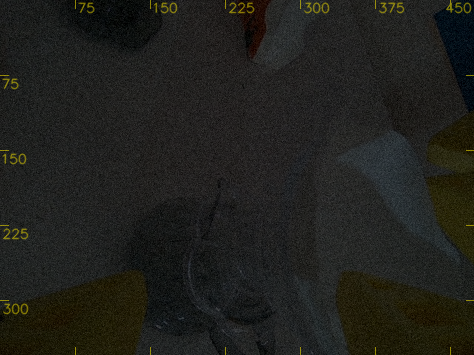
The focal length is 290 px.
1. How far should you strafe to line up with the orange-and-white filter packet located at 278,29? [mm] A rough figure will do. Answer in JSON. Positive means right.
{"right_mm": 46}
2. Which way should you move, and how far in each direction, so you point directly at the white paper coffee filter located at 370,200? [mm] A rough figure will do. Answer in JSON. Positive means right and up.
{"right_mm": 57, "up_mm": 8}
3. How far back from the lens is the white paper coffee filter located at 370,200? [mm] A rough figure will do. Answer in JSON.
{"result_mm": 128}
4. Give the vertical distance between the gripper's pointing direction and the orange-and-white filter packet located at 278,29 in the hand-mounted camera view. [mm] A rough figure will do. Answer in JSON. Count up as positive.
{"up_mm": 81}
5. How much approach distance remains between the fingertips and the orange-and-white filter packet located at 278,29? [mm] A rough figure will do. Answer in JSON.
{"result_mm": 329}
